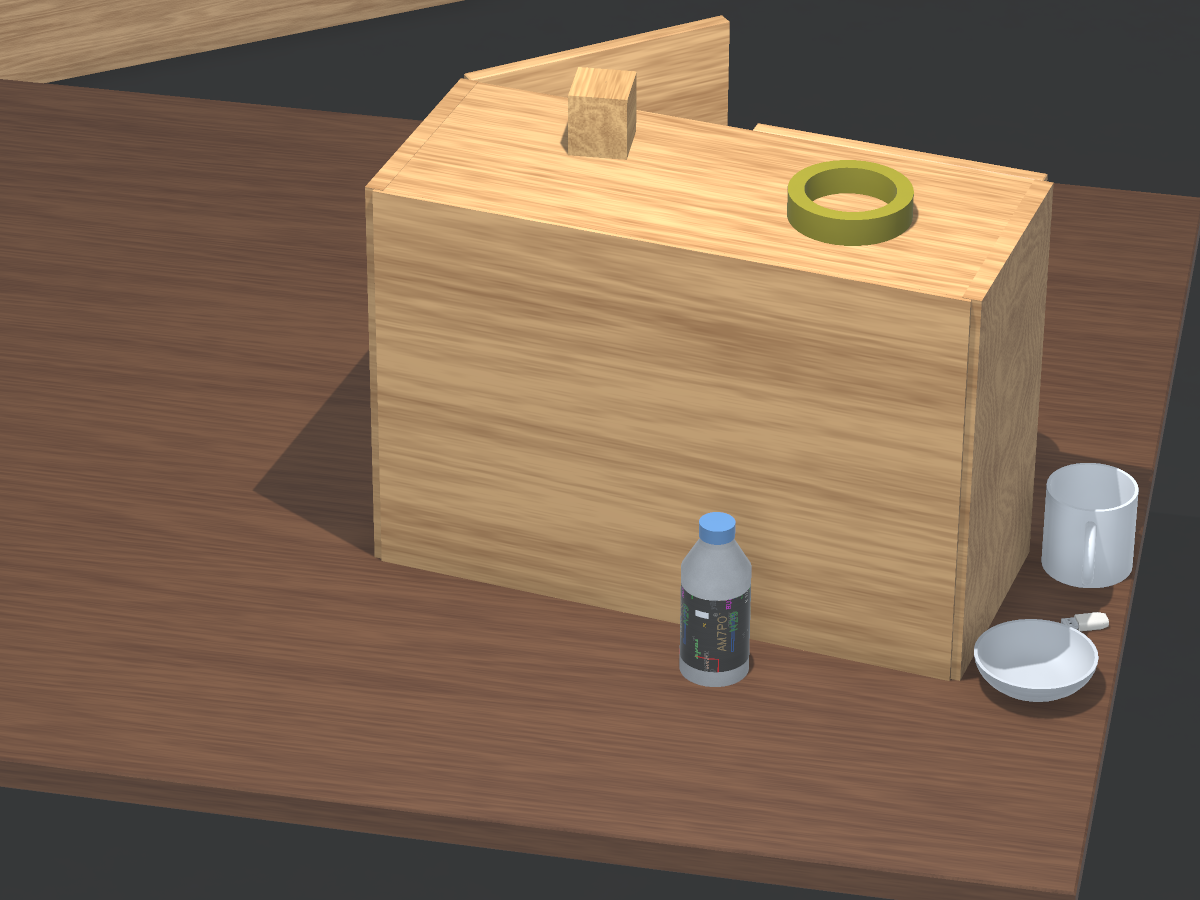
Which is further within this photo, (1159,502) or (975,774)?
(1159,502)

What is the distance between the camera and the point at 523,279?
12.096ft

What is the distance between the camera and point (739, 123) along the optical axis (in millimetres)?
6262

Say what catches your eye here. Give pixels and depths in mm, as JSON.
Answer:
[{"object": "bowl", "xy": [1035, 659], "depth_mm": 3756}]

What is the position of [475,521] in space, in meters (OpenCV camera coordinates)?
(-0.107, 0.061, 3.830)

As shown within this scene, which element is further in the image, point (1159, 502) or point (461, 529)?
point (1159, 502)

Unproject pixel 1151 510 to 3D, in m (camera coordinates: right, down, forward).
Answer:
(0.668, 0.073, 5.408)

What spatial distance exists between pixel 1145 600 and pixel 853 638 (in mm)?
1551

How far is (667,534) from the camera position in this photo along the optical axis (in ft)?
12.351

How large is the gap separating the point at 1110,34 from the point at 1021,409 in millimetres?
2828

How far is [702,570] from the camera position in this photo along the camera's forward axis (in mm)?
3677

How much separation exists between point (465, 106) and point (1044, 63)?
271.8 centimetres

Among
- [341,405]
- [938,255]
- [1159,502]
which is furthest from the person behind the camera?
[1159,502]

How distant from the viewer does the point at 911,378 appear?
3600mm

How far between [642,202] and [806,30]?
2.872 metres

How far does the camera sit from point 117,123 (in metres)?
4.584

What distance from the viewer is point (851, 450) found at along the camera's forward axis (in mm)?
3656

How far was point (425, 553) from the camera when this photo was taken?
3867 mm
